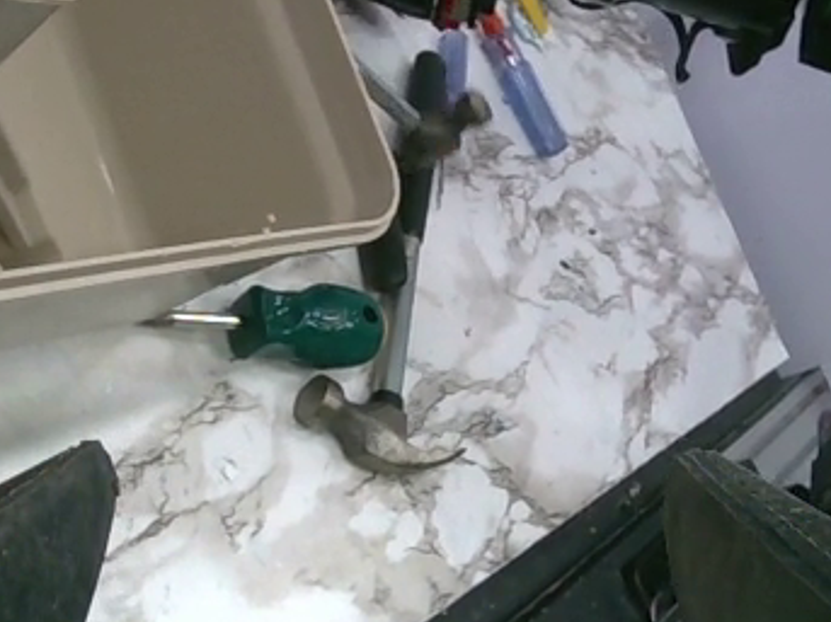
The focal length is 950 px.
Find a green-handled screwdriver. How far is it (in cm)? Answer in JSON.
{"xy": [325, 325], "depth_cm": 36.0}
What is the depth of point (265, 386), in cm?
36.5
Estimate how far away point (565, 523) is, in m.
0.484
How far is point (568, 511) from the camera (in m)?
0.486
